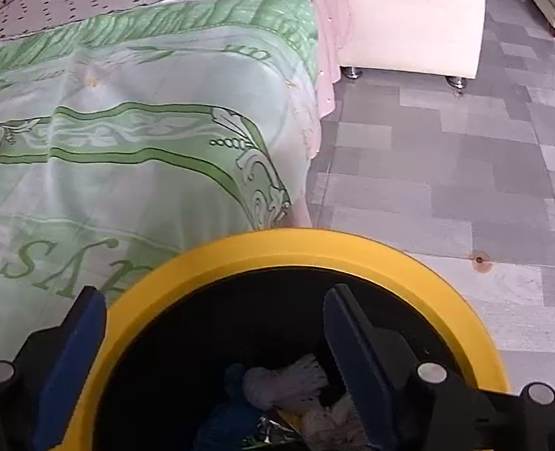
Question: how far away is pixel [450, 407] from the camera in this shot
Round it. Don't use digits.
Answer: Three inches.

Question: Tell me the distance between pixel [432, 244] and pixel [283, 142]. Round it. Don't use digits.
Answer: Nineteen inches.

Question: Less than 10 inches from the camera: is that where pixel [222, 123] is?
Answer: No.

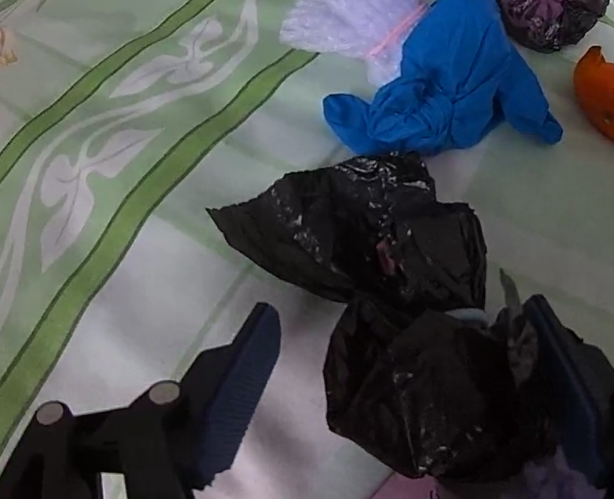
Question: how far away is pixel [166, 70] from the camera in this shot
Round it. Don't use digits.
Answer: Eight inches.

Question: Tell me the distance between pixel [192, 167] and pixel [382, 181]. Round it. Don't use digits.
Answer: Three inches.

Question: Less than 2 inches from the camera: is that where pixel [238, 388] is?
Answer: No.

